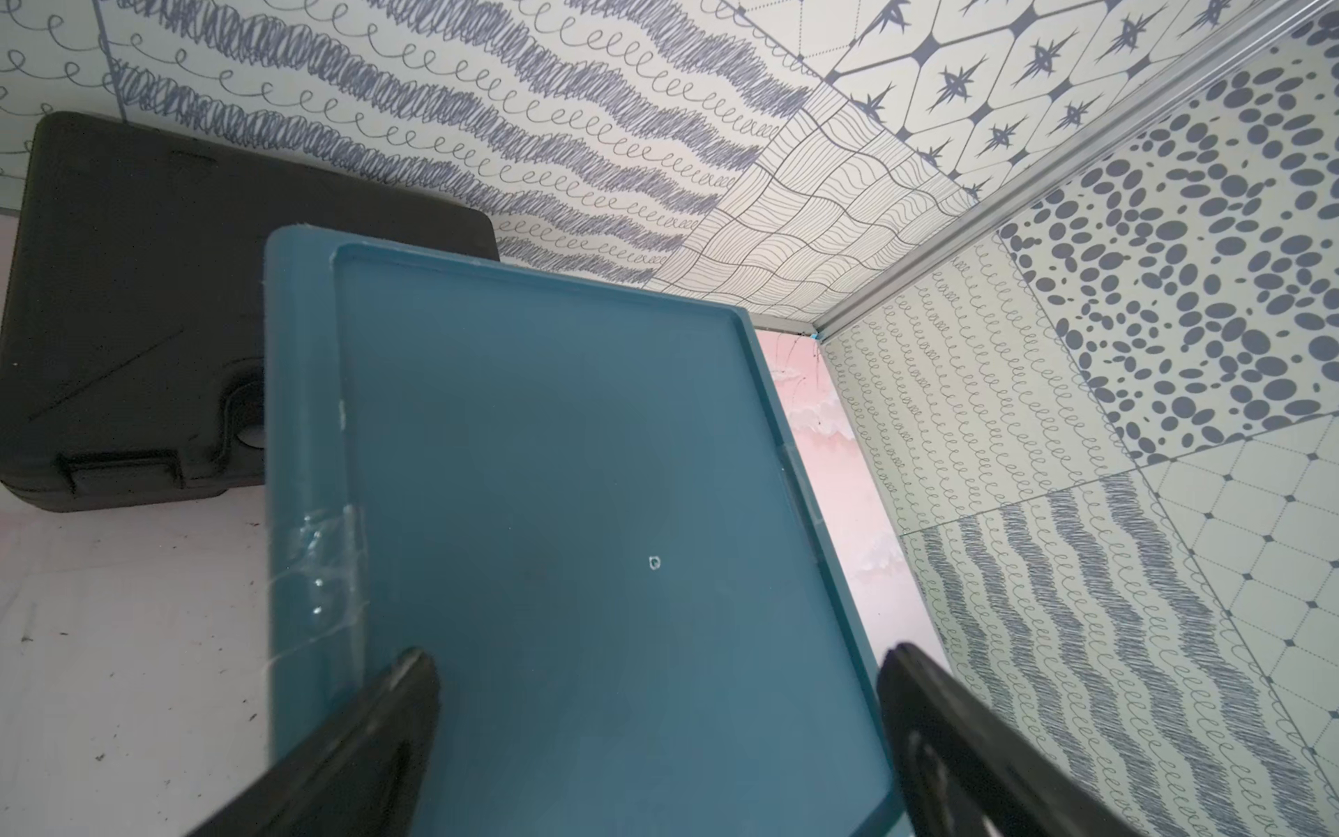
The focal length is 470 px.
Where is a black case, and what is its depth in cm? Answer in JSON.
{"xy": [144, 326], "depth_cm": 22.4}
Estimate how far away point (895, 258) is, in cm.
70.0
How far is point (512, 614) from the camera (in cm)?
11.7
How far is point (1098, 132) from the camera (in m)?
0.541
